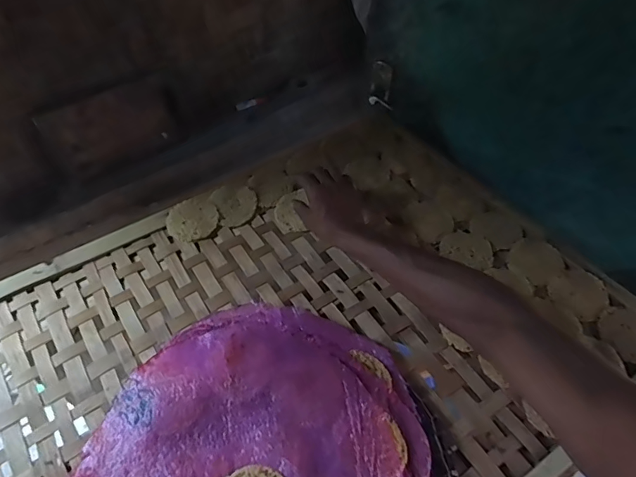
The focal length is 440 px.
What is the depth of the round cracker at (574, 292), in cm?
62.0
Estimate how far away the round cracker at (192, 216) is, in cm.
71.4
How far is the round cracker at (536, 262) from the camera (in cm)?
65.8
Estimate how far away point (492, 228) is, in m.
0.695
